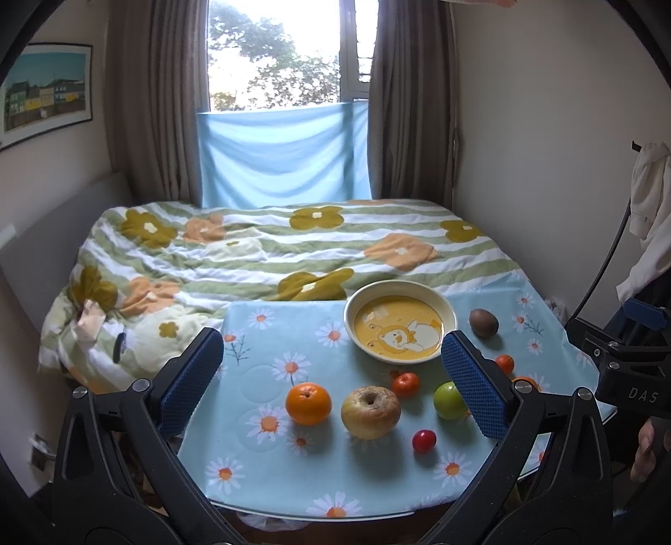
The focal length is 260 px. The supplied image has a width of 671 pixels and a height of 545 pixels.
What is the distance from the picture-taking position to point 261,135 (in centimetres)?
145.0

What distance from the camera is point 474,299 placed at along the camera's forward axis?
489mm

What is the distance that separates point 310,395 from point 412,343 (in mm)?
200

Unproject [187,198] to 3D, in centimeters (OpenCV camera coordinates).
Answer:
(-95.7, -37.8, 146.2)

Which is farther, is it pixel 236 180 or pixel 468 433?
pixel 236 180

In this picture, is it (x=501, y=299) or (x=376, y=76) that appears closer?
(x=501, y=299)

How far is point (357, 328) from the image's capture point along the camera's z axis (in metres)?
0.437

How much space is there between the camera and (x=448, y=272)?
0.869 metres

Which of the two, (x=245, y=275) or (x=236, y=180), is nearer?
(x=245, y=275)

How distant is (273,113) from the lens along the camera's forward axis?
139.8 centimetres

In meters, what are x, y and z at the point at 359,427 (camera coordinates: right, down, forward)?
(0.029, 0.194, 0.245)

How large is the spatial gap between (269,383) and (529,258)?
3.798ft

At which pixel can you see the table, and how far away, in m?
(268, 473), 0.226 m

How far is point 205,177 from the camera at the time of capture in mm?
1511

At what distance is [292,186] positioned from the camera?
1.632 metres

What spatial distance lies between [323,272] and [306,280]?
0.248ft

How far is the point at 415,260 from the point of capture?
930 mm

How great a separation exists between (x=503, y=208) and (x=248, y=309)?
4.044ft
